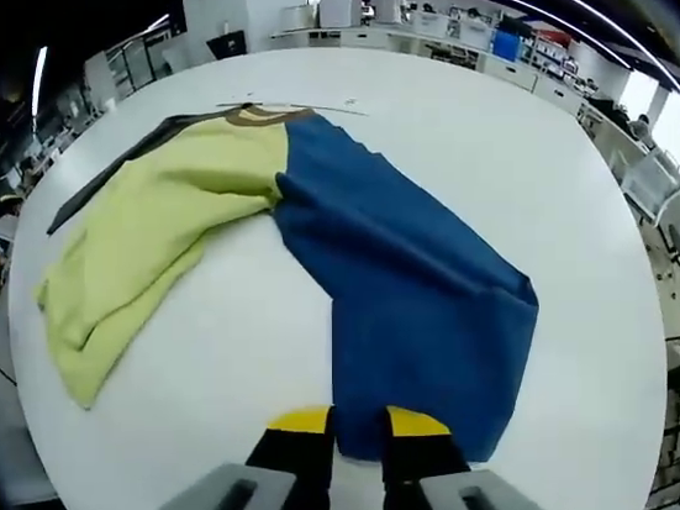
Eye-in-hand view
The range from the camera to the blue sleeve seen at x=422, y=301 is 14.4 cm.
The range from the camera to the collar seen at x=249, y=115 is 30.7 cm.
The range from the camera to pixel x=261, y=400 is 11.6 cm.
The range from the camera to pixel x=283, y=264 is 16.6 cm.
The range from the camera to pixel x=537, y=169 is 24.1 cm.
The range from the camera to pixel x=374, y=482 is 8.9 cm.
